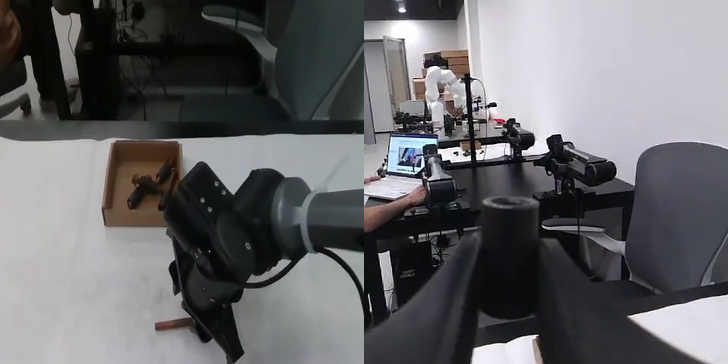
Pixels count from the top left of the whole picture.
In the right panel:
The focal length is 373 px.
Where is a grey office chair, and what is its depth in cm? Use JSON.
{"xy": [693, 220], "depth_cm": 113.2}
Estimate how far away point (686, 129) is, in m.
1.26
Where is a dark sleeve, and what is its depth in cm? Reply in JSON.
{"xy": [507, 220], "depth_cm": 10.8}
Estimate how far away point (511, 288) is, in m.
0.11
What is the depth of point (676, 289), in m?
1.17
